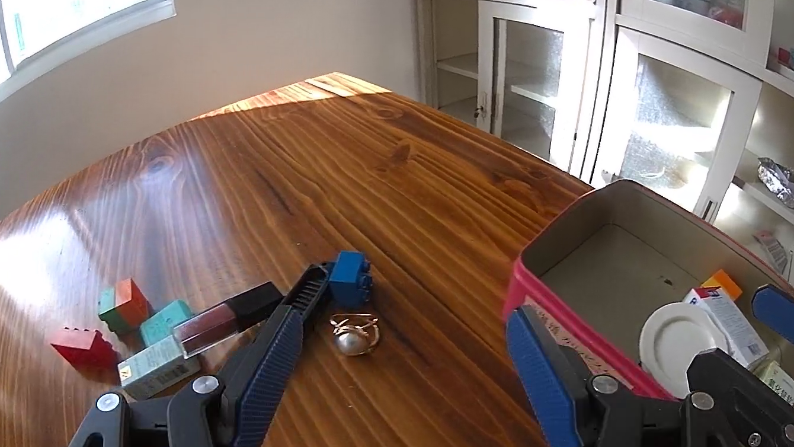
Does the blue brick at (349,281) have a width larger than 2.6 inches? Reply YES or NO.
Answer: NO.
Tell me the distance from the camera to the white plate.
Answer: 6.7 inches.
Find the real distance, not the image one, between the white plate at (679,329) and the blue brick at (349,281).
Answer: 9.0 inches.
